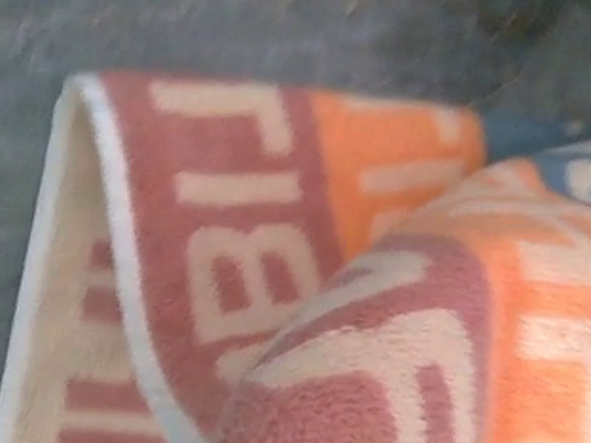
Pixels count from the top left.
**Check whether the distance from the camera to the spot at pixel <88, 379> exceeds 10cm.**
Yes.

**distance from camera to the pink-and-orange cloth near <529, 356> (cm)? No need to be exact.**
Around 14cm.

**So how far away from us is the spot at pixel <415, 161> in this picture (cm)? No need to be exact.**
It's about 25cm away.

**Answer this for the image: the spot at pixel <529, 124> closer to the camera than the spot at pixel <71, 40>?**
No.

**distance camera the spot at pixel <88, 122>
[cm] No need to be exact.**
The camera is 22cm from the spot at pixel <88, 122>.

